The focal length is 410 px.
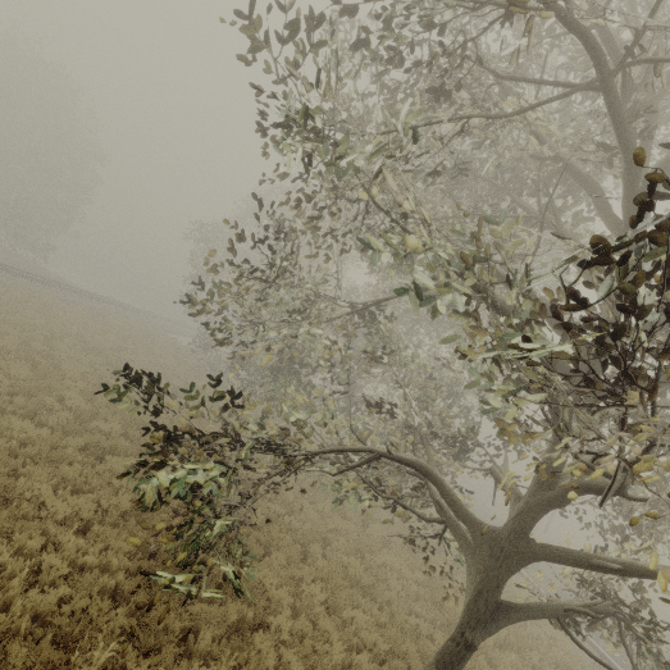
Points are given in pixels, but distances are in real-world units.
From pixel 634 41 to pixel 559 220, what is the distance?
3.06 metres

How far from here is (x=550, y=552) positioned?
5.36m

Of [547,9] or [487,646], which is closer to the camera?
[547,9]

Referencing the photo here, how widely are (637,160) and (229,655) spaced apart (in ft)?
23.0

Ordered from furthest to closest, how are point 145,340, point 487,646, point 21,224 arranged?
point 21,224 → point 145,340 → point 487,646

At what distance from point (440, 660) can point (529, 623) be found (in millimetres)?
10894

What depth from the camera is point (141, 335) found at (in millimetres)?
30214

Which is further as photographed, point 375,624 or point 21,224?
point 21,224

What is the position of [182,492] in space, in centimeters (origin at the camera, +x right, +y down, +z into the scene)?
(-179, 187, 484)

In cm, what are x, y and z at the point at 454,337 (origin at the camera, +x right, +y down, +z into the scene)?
(119, 3, 401)

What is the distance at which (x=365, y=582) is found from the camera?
9.71 metres

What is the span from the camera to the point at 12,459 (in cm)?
792

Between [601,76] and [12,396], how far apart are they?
1417 cm

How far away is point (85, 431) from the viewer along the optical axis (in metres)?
11.3

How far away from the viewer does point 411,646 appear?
7.98 metres

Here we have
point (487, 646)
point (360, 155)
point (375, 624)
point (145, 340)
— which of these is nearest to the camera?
point (360, 155)

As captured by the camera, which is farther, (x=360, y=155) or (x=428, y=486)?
(x=428, y=486)

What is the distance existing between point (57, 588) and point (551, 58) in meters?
13.4

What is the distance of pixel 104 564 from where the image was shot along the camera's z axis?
21.9ft

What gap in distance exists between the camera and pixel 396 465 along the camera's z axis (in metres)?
8.86

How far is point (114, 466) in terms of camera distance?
9.23m

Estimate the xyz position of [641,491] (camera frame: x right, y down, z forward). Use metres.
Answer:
(7.05, 3.60, 9.03)
